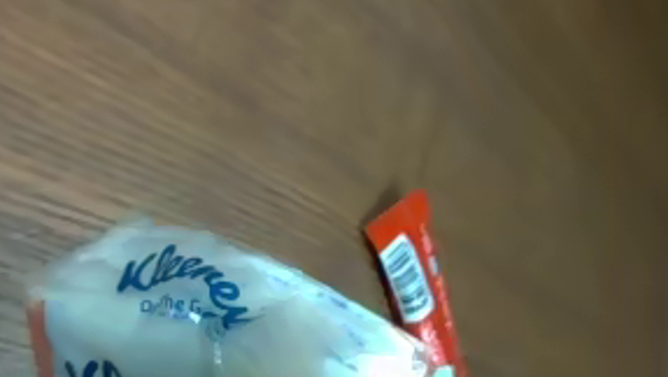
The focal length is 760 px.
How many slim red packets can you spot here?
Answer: There is one slim red packet.
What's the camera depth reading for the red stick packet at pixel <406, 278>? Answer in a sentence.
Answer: I'd say 11.1 in.
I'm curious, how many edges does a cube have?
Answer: A cube has twelve edges.
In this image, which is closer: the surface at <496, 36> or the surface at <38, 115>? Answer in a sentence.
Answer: It looks like the surface at <38, 115> is nearer.
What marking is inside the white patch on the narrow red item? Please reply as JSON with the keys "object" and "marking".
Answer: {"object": "narrow red item", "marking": "barcode"}
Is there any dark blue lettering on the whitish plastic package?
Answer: Yes, the whitish package has dark blue lettering on it.
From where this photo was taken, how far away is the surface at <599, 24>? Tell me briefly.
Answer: Estimated at 19.8 in.
